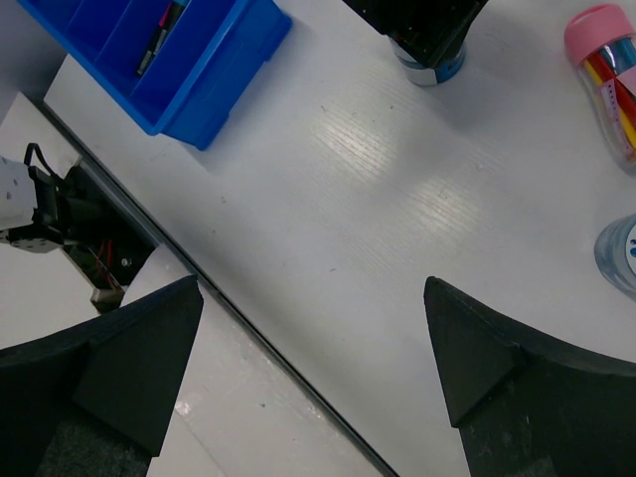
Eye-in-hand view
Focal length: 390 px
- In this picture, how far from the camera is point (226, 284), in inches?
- 18.3 in
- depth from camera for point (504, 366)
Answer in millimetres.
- 82 mm
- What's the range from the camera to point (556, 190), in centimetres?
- 34.0 cm
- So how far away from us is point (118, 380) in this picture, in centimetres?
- 9.1 cm
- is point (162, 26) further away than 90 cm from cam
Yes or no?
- no
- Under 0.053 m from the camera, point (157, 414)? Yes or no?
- no
